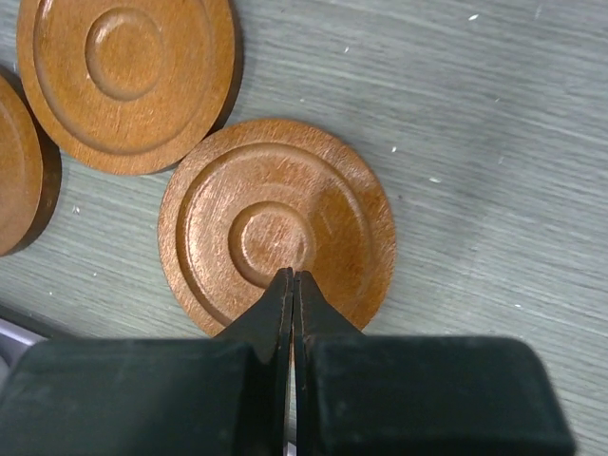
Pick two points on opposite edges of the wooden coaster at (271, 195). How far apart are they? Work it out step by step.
Physical span ≈ 10.6 cm
Edges: (158, 231), (393, 220)
Span in pixels = sqrt((393 - 158)^2 + (231 - 220)^2) = 235 px
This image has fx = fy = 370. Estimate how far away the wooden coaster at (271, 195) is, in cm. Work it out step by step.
Distance from the camera = focal length * physical span / span in pixels = 370 * 10.6 / 235 = 16.7 cm
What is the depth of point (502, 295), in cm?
15.9
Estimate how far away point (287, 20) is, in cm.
15.8
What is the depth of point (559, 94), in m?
0.142
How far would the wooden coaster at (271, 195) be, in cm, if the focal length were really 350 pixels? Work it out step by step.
Distance from the camera = focal length * physical span / span in pixels = 350 * 10.6 / 235 = 15.8 cm
